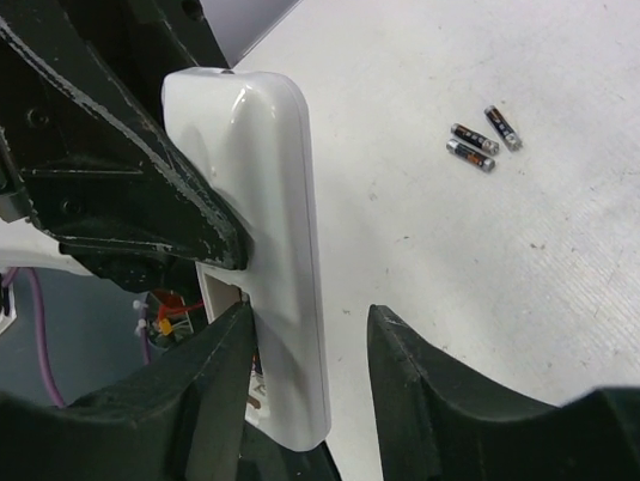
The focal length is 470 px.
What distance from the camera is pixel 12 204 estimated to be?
15.8 cm

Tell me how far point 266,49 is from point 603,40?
0.360 metres

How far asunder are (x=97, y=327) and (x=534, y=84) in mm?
529

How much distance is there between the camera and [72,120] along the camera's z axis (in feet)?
0.470

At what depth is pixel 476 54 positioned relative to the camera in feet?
1.355

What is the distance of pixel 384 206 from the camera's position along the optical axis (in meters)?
0.411

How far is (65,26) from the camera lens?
0.417ft

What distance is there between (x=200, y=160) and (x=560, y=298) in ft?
0.909

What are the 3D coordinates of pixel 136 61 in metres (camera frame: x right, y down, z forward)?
(-0.064, -0.062, 0.166)

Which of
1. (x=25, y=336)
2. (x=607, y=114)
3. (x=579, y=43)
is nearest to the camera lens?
(x=607, y=114)

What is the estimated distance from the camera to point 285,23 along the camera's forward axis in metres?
0.569

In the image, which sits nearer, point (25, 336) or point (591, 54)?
point (591, 54)

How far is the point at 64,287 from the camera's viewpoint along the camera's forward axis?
62.7 centimetres

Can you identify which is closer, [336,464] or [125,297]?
[336,464]

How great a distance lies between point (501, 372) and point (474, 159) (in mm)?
163

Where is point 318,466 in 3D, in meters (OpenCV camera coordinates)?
(-0.001, 0.177, 0.364)

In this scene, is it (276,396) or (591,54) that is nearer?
(276,396)

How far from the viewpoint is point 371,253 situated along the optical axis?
40.2 cm

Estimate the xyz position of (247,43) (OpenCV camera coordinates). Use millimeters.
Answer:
(-97, -262, 634)

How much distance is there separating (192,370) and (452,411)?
0.050 m

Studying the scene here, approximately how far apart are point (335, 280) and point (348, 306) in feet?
0.093

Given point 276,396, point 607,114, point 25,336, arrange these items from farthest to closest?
point 25,336
point 607,114
point 276,396

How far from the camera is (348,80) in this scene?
48.2 cm
